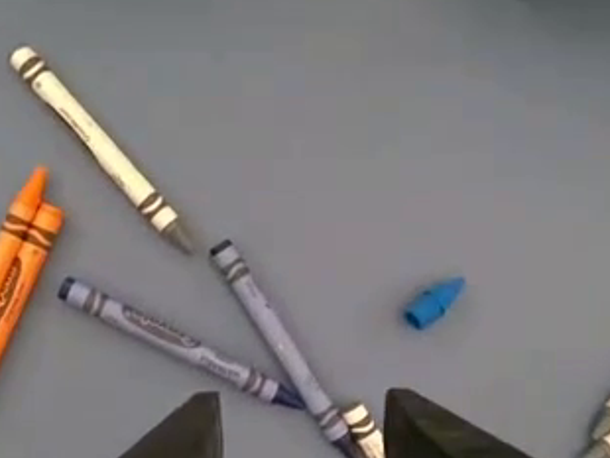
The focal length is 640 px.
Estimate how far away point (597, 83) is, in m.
0.246
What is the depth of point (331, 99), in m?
0.233
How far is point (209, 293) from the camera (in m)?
0.225
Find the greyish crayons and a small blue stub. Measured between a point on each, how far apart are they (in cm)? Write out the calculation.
Greyish crayons: pixel (284, 344), depth: about 22.2 cm
Small blue stub: pixel (437, 303), depth: about 22.7 cm
Offset in the image plane: about 5.7 cm
Depth offset = 22.7 - 22.2 = 0.5 cm
Distance = sqrt(offset in the image plane^2 + depth offset^2) = sqrt(5.7^2 + 0.5^2) = 5.7 cm
